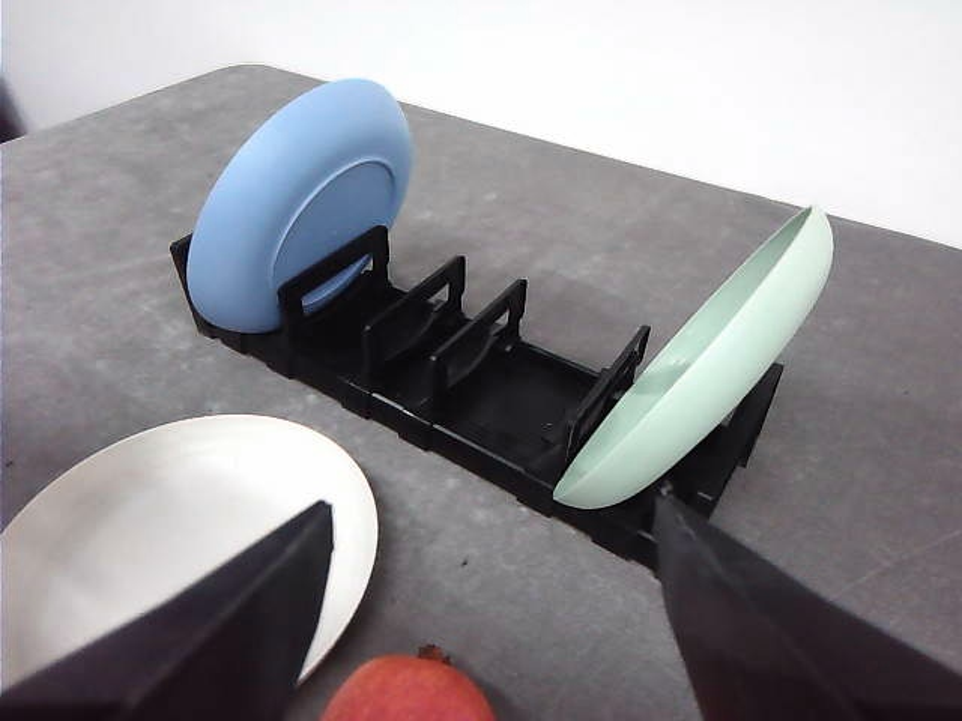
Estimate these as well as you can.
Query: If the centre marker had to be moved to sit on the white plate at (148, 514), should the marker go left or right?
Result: left
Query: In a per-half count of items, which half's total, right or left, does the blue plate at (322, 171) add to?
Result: left
